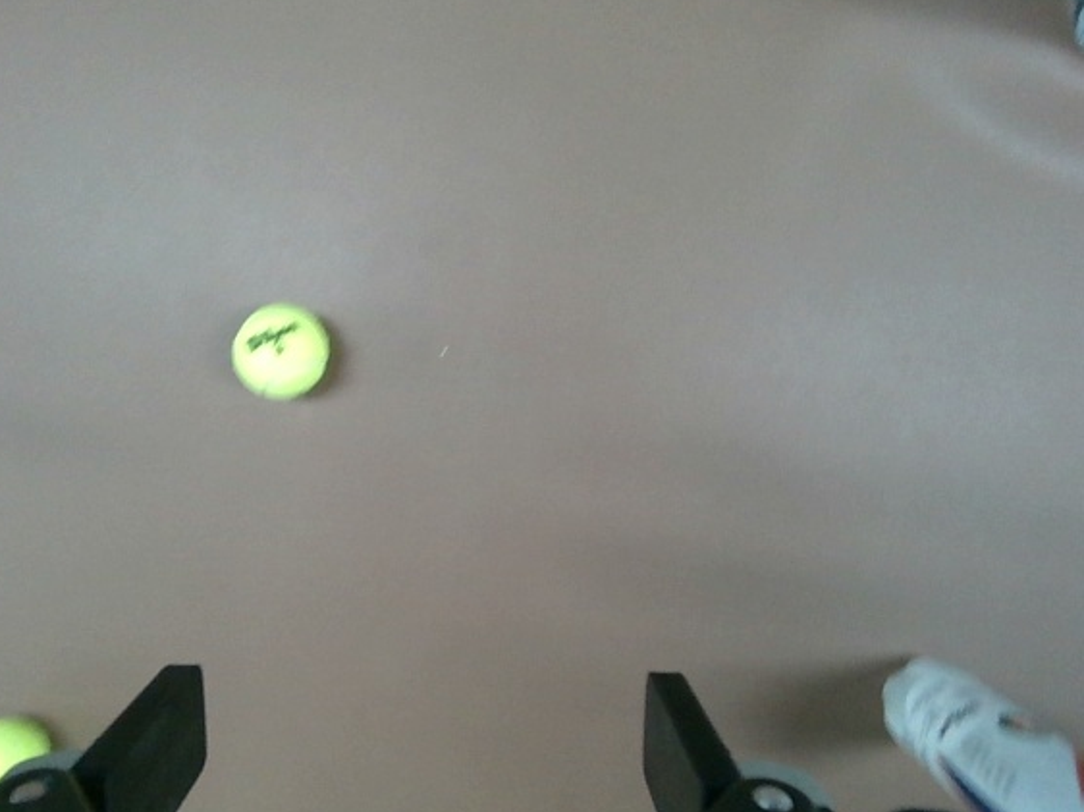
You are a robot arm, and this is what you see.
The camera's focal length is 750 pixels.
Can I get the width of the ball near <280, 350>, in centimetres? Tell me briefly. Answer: Around 6.7 cm, I'd say.
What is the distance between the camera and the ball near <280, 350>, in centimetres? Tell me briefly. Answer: I'd estimate 53.9 cm.
